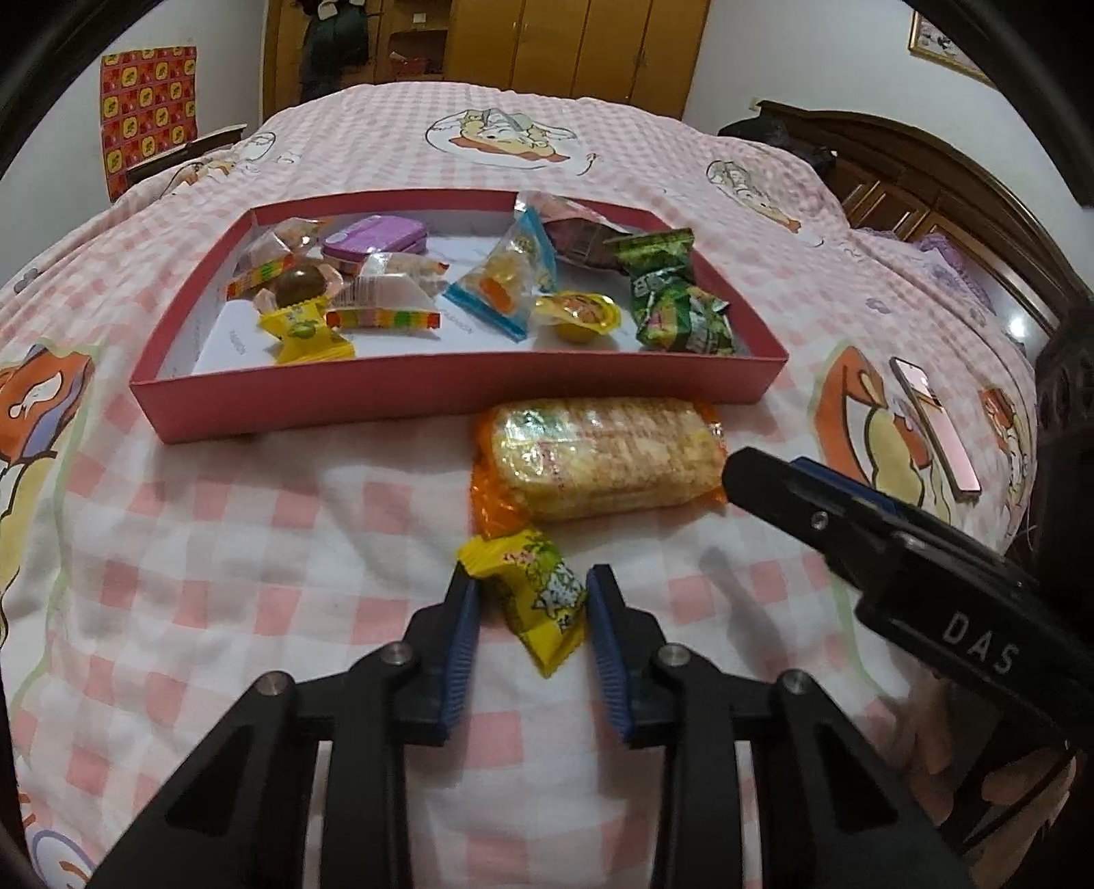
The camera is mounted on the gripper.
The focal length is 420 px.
**Question:** Picture-wise, does getting the red box seen at (184, 405) to the candy packet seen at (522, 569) require moving it down or up?
**Answer:** Down

**Question:** Horizontal position check: is the red box seen at (184, 405) right or left of the candy packet in the image?
**Answer:** Left

**Question:** which way must the yellow candy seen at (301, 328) travel sideways to end up centred in the photo?
**Answer:** Right

**Question:** Which vertical direction in the image is the yellow candy from the candy packet? Answer up or down.
**Answer:** Up

**Question:** At a 1 cm opening, is the candy packet narrow enough for the gripper fingers?
**Answer:** No

